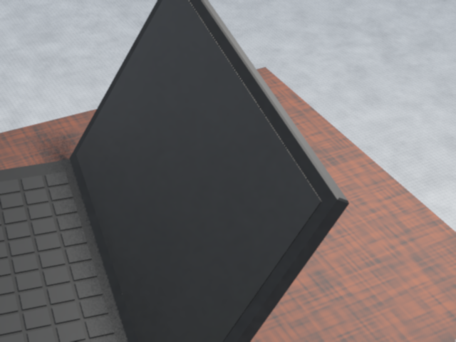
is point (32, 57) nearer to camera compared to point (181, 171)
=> No
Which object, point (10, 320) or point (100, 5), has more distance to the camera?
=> Point (100, 5)
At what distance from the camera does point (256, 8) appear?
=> 241.2 cm
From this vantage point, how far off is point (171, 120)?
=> 62.7 cm
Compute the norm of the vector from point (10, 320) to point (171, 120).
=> 17.0 cm
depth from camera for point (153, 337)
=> 56.7 cm
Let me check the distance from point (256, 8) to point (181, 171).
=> 186.8 cm
